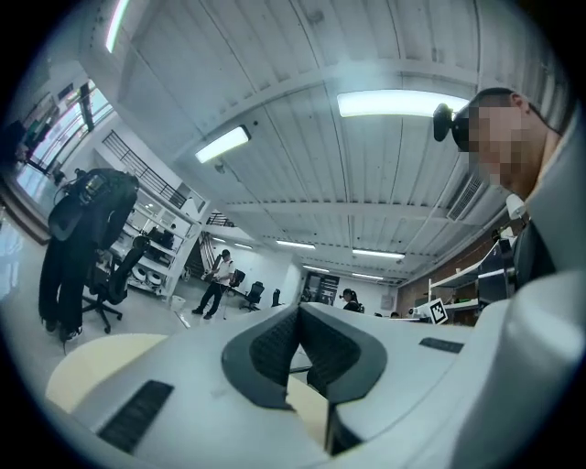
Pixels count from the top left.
camera-to-surface at [233, 168] distance: 2.35 m
deeper of the surface at [371, 126] and the surface at [258, 161]: the surface at [258, 161]
the surface at [179, 213] depth (from camera): 2.47 m
less depth (the surface at [376, 128] vs the surface at [343, 246]): the surface at [376, 128]
the surface at [276, 299] camera depth: 4.22 m
the surface at [276, 299] / the surface at [343, 246] distance: 2.72 m
